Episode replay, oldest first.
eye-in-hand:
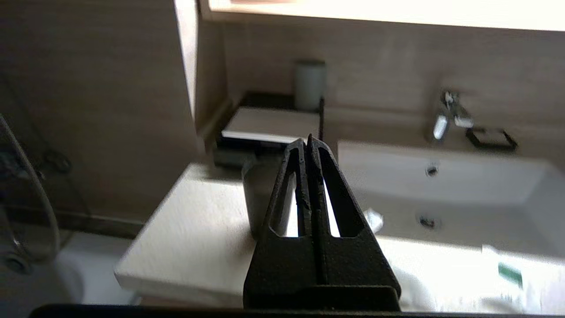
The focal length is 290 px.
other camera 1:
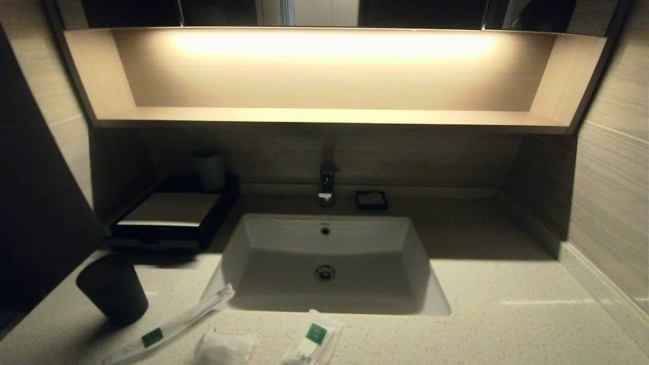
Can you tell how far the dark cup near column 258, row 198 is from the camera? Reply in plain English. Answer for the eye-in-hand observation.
The dark cup near column 258, row 198 sits about 431 mm away.
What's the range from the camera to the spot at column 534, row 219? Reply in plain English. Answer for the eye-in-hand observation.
Approximately 665 mm.
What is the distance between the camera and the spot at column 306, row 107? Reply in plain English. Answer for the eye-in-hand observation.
Depth: 762 mm.
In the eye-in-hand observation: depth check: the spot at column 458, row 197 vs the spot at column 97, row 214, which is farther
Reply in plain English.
Farther: the spot at column 97, row 214
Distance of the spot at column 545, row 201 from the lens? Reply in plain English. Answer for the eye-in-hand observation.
Looks like 652 mm.
